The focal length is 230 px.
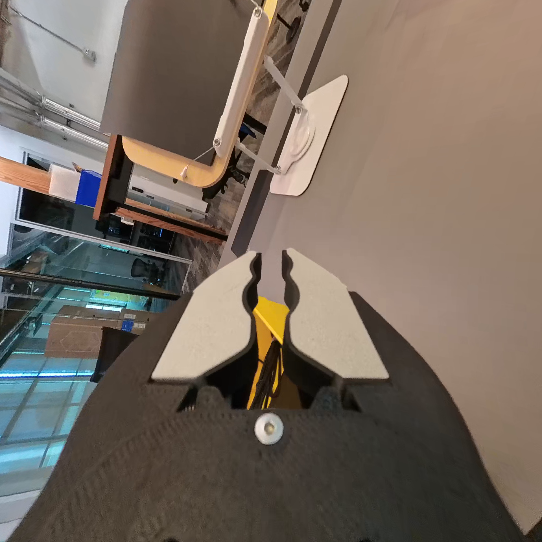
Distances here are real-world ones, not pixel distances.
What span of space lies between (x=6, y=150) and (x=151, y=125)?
405.3 cm

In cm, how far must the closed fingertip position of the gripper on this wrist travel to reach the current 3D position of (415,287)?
18.0

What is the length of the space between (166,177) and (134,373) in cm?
462.2

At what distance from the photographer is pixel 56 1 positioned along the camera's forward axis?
293.3cm

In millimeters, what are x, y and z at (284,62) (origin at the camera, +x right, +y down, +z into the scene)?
(151, -2399, 2617)

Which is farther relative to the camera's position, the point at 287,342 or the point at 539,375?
the point at 539,375

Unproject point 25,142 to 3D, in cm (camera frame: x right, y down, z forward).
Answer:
(-308.5, -161.1, 285.5)

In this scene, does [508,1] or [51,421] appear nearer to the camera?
[508,1]

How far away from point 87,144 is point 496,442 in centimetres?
494.7

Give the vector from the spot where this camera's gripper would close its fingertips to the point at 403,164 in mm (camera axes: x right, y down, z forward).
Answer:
(163, -120, 136)

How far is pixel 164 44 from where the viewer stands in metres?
0.408

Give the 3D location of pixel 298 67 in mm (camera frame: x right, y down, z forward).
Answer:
(73, -533, 597)

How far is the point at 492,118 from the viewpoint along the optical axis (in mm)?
212

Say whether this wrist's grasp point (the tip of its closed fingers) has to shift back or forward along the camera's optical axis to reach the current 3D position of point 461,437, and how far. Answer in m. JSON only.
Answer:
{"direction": "back", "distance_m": 0.092}

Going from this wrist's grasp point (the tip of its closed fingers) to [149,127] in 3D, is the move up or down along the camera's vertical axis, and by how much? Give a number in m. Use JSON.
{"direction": "up", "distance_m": 0.257}

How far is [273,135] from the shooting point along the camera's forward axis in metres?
0.639

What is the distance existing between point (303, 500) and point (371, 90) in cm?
47.5

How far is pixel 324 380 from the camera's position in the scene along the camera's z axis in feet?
0.210

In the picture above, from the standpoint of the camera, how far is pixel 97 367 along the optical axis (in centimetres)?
112.1

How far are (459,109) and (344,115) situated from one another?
0.202 meters

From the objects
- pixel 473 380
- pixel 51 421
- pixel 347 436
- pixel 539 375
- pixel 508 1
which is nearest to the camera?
pixel 347 436

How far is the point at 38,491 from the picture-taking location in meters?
3.241

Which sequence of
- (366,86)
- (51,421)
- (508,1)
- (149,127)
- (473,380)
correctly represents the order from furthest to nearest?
1. (51,421)
2. (149,127)
3. (366,86)
4. (508,1)
5. (473,380)

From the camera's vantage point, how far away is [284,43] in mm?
2730

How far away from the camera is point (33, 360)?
16.300ft

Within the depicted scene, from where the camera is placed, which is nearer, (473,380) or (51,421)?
(473,380)

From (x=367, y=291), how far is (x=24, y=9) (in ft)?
17.327
